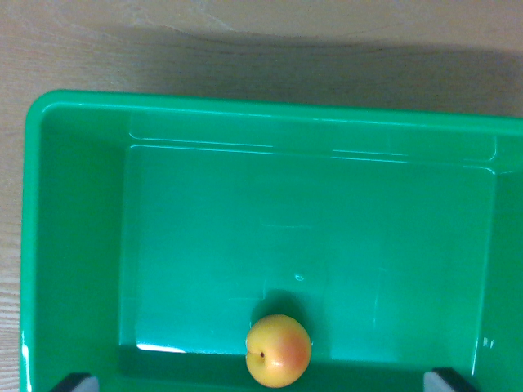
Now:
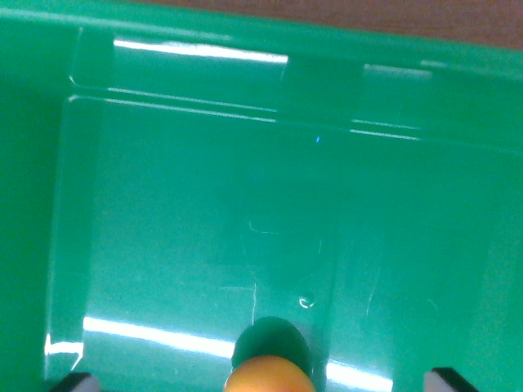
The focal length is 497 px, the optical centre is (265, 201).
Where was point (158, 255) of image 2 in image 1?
[195, 250]
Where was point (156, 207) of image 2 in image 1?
[193, 217]
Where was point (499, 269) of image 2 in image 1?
[431, 246]
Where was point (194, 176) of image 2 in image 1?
[217, 194]
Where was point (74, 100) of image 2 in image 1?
[134, 148]
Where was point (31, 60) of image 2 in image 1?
[114, 126]
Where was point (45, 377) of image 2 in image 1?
[119, 343]
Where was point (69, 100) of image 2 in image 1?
[130, 147]
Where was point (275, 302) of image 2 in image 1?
[279, 278]
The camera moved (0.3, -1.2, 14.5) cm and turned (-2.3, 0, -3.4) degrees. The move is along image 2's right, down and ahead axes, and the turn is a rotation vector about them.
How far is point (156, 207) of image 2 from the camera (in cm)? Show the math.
In image 1: (193, 217)
Lens distortion: small
With the camera's turn undone = (193, 217) rotated by (2.3, 0, 3.4) degrees = (193, 193)
Disparity in x = 193 - 156 = 37 px
Pixels from centre = 193 - 265 = -72 px
Depth = (focal length × move right - pixels from centre × move ahead) / disparity = (497 × 0.3 - (-72) × 14.5) / 37 = (149.1 - (-1044)) / 37 = 1193.1 / 37 = 32.2 cm
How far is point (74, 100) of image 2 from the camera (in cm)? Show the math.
In image 1: (134, 148)
Lens distortion: small
With the camera's turn undone = (134, 148) rotated by (2.3, 0, 3.4) degrees = (137, 120)
Disparity in x = 137 - 74 = 63 px
Pixels from centre = 137 - 265 = -128 px
Depth = (focal length × move right - pixels from centre × move ahead) / disparity = (497 × 0.3 - (-128) × 14.5) / 63 = (149.1 - (-1856)) / 63 = 2005.1 / 63 = 31.8 cm
